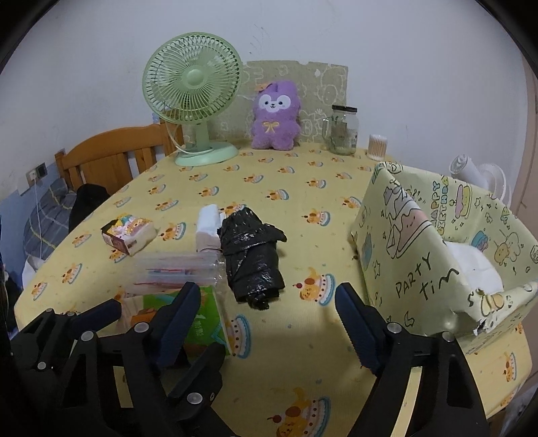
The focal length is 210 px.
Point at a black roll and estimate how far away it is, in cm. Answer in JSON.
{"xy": [253, 265], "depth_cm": 16.5}
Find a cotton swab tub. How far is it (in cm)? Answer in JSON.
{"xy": [376, 145], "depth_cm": 48.5}
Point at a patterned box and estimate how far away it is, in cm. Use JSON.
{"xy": [437, 255], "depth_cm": 7.1}
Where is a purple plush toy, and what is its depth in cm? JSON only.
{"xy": [276, 117], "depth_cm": 49.5}
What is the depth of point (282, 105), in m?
0.487
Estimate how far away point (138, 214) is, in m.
0.283
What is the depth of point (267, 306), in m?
0.161
